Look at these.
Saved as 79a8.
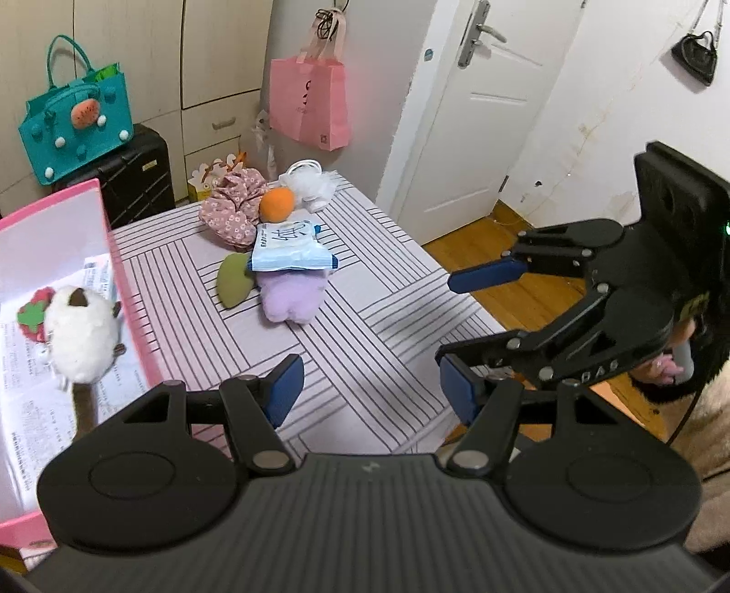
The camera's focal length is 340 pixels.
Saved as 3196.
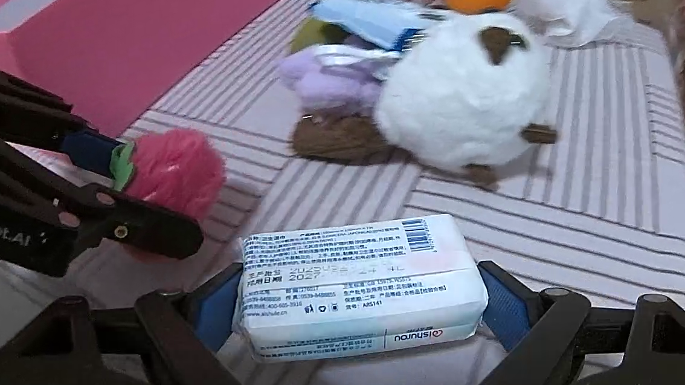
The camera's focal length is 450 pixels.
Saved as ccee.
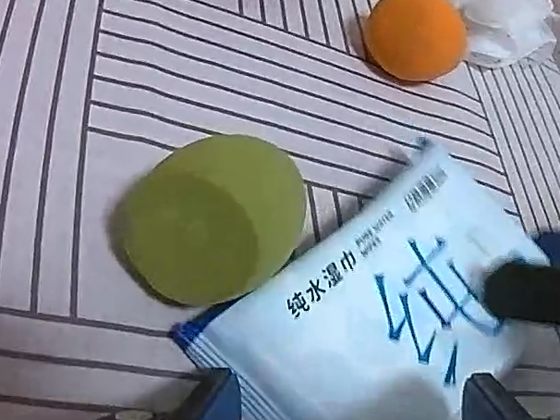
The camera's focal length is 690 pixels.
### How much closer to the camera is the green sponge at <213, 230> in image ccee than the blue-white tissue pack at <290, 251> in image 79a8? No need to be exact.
6 inches

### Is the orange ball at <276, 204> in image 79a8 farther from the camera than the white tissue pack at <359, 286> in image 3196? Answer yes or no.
yes

